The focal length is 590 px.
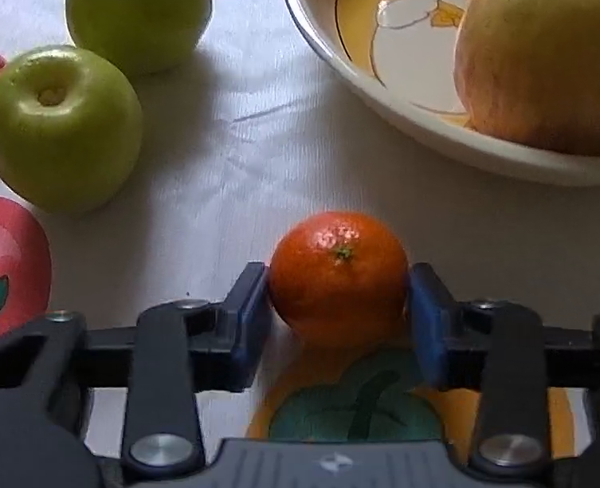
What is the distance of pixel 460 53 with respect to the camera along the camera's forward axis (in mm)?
167

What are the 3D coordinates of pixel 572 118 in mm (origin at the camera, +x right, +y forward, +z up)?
(74, 146, 32)

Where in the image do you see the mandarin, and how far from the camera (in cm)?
(339, 276), 13.0 cm

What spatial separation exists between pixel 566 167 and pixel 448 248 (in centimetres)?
4.5

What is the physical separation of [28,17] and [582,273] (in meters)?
0.26

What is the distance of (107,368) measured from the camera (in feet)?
0.31

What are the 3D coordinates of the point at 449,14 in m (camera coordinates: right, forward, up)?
(0.061, 0.222, 0.091)

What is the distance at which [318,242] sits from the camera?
0.439 ft

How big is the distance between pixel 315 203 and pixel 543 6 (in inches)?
3.62

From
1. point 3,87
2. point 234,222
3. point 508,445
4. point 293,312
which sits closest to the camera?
point 508,445

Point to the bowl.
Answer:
(318, 13)

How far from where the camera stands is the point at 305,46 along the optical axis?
0.23m

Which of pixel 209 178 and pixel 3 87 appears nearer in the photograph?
pixel 3 87

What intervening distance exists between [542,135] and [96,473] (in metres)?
0.14

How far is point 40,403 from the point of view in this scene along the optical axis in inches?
2.69

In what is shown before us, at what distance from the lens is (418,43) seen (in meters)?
0.21

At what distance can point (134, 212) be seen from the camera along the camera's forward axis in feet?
0.63

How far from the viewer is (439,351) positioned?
0.10 meters

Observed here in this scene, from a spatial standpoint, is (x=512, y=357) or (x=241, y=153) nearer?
(x=512, y=357)
